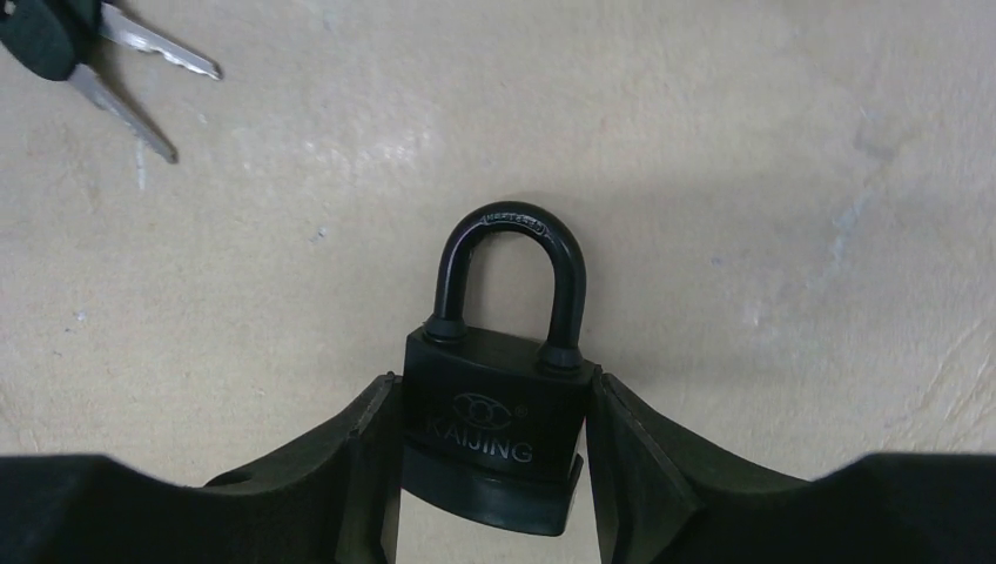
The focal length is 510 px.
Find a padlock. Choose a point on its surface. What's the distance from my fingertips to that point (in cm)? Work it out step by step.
Where the fingertips would meet: at (500, 379), depth: about 14.8 cm
Padlock: at (496, 387), depth: about 13.1 cm
Forward = object depth - fingertip depth = 13.1 - 14.8 = -1.7 cm
Right of the fingertips: about -0.1 cm
Down from the fingertips: about -0.1 cm
Distance = sqrt(forward^2 + right^2 + down^2) = sqrt((-1.7)^2 + (-0.1)^2 + (-0.1)^2) = 1.7 cm
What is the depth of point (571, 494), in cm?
13.3
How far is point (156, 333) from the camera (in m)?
0.168
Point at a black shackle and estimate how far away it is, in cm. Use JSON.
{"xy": [524, 217], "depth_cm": 13.6}
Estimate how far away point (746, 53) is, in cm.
13.0
